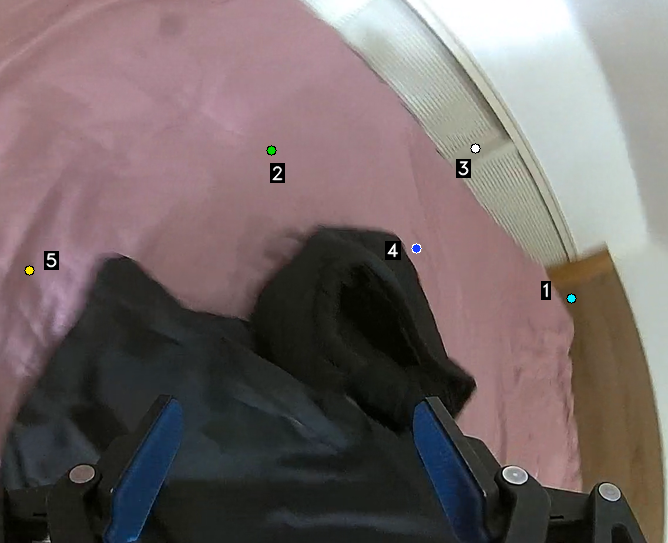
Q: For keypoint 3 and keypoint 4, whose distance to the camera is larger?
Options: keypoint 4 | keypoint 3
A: keypoint 3
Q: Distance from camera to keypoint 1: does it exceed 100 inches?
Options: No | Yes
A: No
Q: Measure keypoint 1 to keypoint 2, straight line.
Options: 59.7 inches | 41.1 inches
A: 59.7 inches
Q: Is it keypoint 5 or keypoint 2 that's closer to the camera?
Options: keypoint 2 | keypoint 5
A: keypoint 5
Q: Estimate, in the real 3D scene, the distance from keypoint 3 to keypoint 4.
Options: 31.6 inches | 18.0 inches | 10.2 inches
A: 31.6 inches
